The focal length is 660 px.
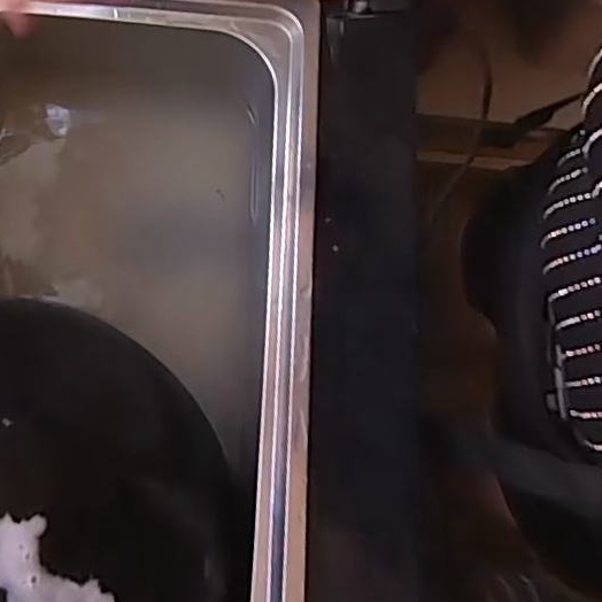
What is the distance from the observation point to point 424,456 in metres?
0.57

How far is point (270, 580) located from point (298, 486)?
65 millimetres

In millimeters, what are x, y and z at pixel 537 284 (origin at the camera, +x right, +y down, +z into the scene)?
(124, -13, 391)

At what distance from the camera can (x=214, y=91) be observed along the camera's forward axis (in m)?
0.67

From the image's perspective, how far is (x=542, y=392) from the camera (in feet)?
1.36

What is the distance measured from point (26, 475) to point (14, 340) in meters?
0.12

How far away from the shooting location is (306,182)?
544 millimetres

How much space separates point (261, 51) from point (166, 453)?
0.35 meters

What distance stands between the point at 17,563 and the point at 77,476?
0.06m

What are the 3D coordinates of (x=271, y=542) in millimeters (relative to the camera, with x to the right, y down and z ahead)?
(-25, 165, 505)

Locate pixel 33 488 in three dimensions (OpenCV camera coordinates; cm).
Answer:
(-15.8, 10.9, 39.1)

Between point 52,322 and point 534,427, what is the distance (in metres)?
0.36

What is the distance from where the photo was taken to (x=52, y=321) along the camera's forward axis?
533 millimetres

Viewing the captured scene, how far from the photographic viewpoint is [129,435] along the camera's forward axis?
46.6 centimetres

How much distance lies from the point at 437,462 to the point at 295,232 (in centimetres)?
20.8

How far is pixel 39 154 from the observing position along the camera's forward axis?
0.64m

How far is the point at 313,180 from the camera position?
1.789 ft

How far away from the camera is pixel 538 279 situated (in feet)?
1.27
